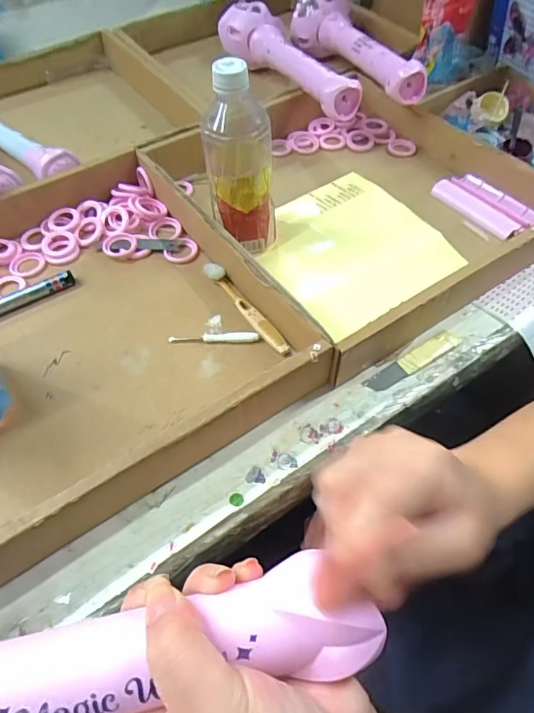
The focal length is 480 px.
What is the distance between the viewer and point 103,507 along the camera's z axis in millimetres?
366

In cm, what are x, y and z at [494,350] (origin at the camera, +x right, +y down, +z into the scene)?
(21.8, -0.6, 45.8)

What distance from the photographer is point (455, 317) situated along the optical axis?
479 mm

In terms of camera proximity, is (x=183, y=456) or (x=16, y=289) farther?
(x=16, y=289)

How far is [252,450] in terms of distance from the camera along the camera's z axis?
1.310 feet

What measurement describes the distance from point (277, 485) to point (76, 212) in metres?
0.40

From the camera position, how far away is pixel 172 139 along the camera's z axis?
578mm

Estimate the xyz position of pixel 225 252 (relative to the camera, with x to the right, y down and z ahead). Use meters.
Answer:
(-0.042, -0.105, 0.483)

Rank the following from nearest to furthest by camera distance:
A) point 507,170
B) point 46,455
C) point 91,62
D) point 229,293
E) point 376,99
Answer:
point 46,455 → point 229,293 → point 507,170 → point 376,99 → point 91,62

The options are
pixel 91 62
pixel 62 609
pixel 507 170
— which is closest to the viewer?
pixel 62 609

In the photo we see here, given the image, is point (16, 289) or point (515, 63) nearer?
point (16, 289)

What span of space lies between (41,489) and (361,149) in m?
0.57

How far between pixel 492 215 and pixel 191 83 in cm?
44.1

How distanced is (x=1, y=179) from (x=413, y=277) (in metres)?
0.48

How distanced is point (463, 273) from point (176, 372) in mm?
279

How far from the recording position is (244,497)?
1.232 feet

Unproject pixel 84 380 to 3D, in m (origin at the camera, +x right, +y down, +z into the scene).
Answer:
(-0.166, 0.021, 0.436)

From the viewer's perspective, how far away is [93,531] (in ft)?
1.18

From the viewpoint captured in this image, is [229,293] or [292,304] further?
[229,293]

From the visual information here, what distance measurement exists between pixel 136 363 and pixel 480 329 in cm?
33.3

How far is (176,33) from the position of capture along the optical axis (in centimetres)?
79.5

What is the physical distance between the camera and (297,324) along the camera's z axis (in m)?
0.42

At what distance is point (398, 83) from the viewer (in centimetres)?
58.5
